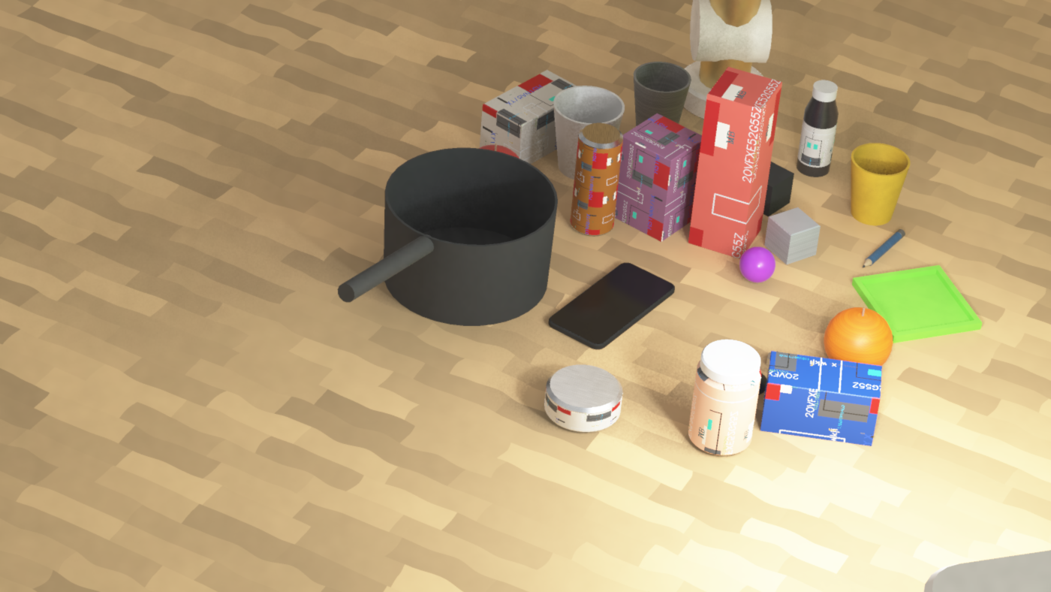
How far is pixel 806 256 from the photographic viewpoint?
3.49 m

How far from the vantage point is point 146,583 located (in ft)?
9.69

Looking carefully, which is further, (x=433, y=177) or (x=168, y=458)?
(x=433, y=177)

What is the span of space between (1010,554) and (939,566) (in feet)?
0.27

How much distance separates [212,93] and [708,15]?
63.8cm

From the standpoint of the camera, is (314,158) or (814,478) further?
(314,158)

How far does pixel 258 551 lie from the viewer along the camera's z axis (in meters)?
3.01

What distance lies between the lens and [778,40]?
3899 millimetres

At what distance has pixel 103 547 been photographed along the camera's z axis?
299.4cm

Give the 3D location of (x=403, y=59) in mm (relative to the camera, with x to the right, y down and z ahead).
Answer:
(-159, -308, 3793)

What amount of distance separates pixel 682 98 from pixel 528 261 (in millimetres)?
434

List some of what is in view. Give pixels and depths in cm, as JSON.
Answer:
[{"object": "box", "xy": [524, 117], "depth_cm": 357.7}, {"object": "pen", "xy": [883, 248], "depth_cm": 350.8}]

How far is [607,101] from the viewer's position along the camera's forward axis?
3.60 metres

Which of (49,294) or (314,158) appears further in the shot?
(314,158)

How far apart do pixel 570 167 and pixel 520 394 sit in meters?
0.44

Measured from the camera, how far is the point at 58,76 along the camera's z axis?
370.3cm

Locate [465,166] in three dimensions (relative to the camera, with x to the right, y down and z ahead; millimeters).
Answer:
(-71, -153, 3441)

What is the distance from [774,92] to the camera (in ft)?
11.12
